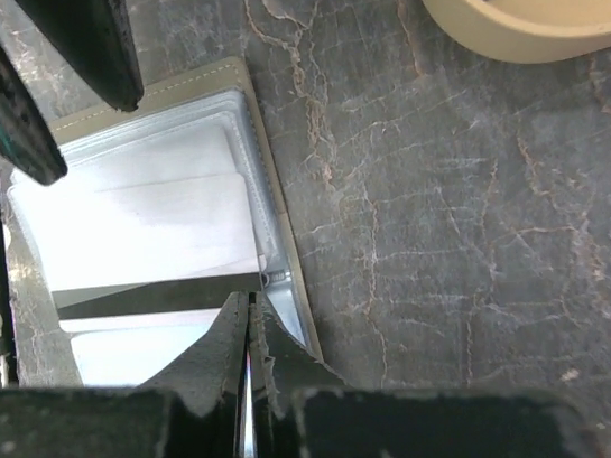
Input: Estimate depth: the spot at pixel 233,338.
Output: 101 millimeters.
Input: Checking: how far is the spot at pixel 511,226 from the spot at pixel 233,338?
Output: 112 millimeters.
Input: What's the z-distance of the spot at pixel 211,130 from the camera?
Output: 164 millimeters.
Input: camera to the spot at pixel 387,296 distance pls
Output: 179 millimeters.
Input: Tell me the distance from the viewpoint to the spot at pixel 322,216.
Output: 179 millimeters.
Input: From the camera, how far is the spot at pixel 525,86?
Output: 166 millimeters.
